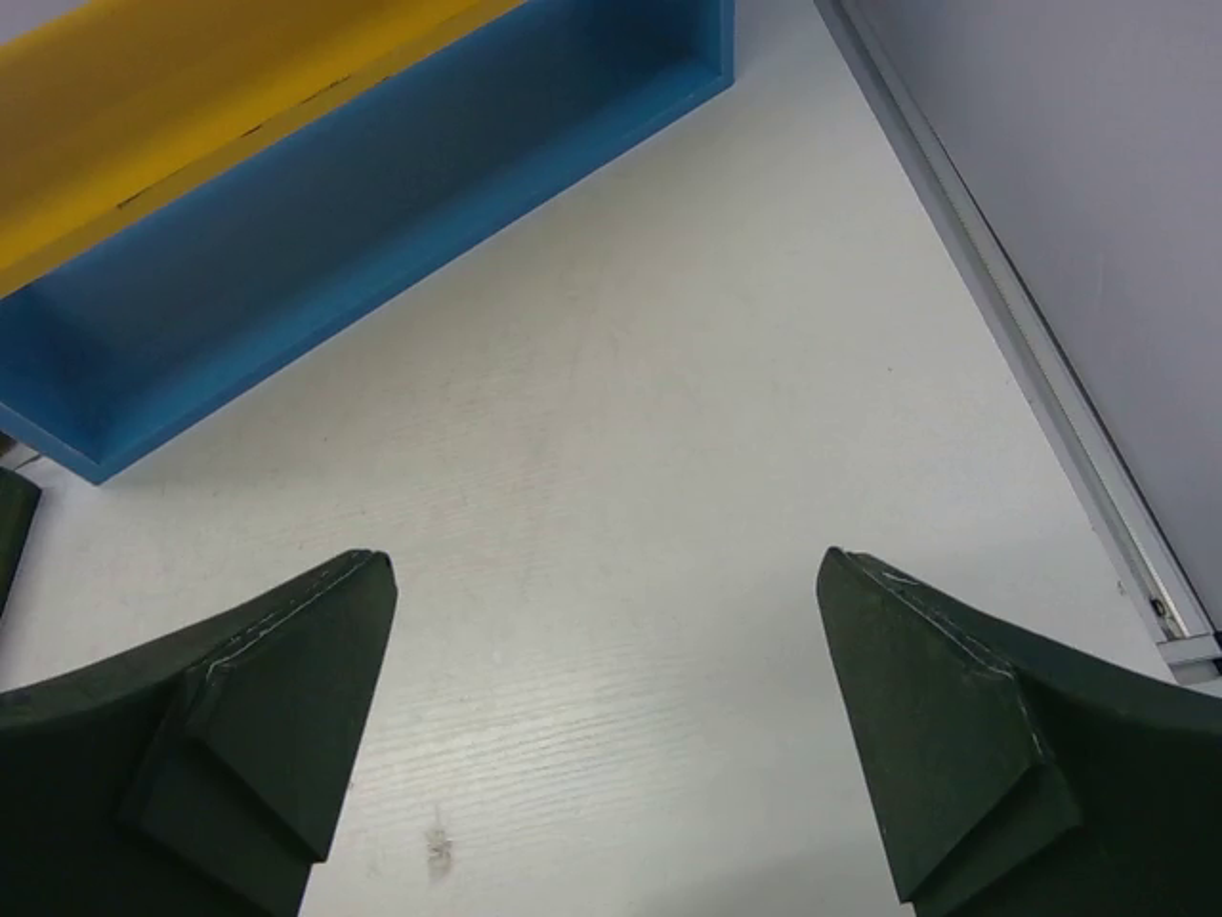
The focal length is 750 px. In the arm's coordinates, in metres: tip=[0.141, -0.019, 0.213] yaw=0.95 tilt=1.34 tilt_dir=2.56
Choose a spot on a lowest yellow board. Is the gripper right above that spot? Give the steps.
Lowest yellow board: at (134, 100)
Where the gripper would land: (662, 712)
Offset right in the picture ≈ -0.239 m
Offset up in the picture ≈ 0.265 m
Picture right, in the arm's axes = (cos(yaw), sin(yaw)) = (cos(0.95), sin(0.95)) = (0.582, 0.813)
Picture up, in the arm's axes = (-sin(yaw), cos(yaw)) = (-0.813, 0.582)
Move = offset right × picture right + offset up × picture up = -0.239 × (0.582, 0.813) + 0.265 × (-0.813, 0.582) = (-0.355, -0.040) m
Target = tip + move = (0.141, -0.019) + (-0.355, -0.040) = (-0.214, -0.059) m
Distance to move = √((-0.355)² + (-0.040)²) = 0.357 m
Lined up (within 0.02 m)? 0.357 ≥ 0.02, so no
